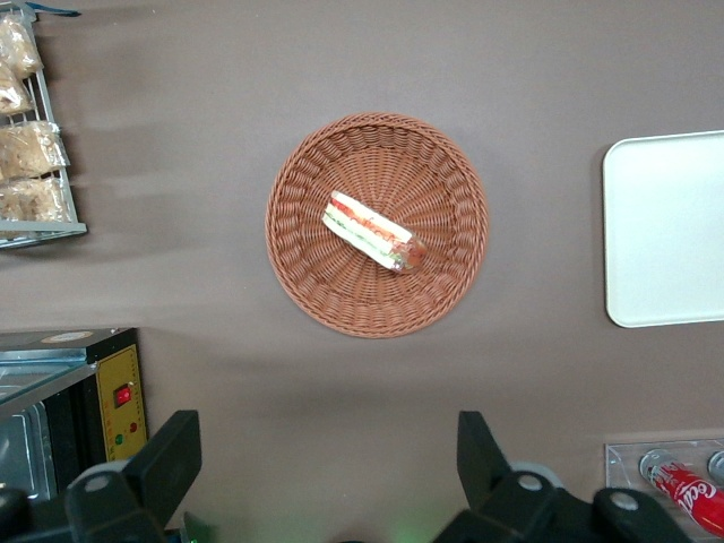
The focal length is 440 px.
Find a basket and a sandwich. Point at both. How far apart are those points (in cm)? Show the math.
Basket: pixel (300, 284), depth ≈ 60.5 cm
Sandwich: pixel (373, 230), depth ≈ 53.4 cm
Gap in the image plane ≈ 12.0 cm
Depth gap = 60.5 - 53.4 = 7.1 cm
Straight-line distance = sqrt(gap in the image plane^2 + depth gap^2) = sqrt(12.0^2 + 7.1^2) = 13.9 cm
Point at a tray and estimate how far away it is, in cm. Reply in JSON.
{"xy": [669, 227], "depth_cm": 61.8}
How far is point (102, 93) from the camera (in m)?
0.62
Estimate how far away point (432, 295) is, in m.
0.61
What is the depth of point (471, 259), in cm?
58.4
